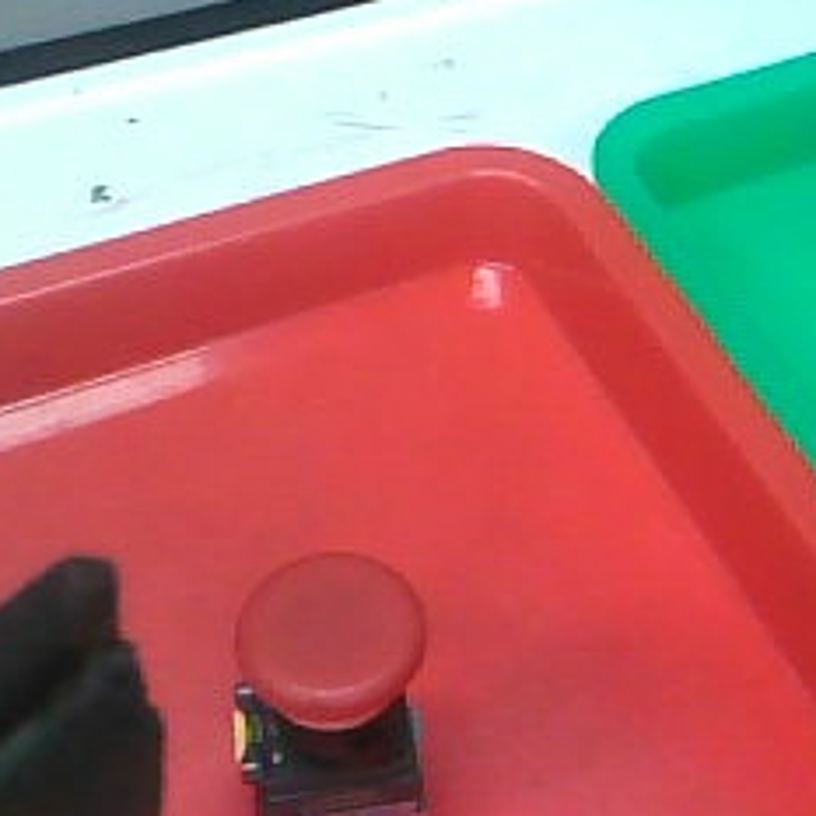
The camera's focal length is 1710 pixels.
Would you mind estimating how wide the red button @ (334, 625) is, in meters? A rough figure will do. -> The red button @ (334, 625): about 0.04 m.
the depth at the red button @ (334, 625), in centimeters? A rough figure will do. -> The red button @ (334, 625) sits about 34 cm away.
